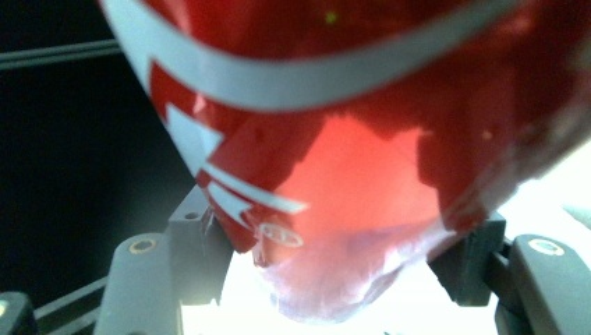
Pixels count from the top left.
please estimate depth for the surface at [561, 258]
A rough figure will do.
6cm
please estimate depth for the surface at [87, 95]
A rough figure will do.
88cm
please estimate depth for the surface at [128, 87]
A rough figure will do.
93cm
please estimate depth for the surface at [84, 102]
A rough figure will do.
88cm
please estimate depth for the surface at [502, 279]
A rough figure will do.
7cm
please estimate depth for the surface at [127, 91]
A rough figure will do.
93cm
